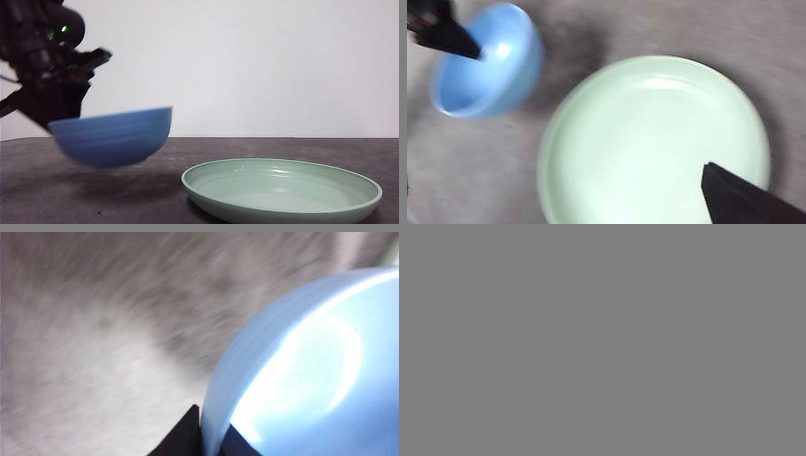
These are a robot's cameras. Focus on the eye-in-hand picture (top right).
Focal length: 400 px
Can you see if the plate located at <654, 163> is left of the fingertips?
No
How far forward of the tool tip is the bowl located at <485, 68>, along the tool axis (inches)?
14.1 inches
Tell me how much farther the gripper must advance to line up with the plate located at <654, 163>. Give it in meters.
0.212 meters
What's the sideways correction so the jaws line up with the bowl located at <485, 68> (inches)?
Left 3.3 inches
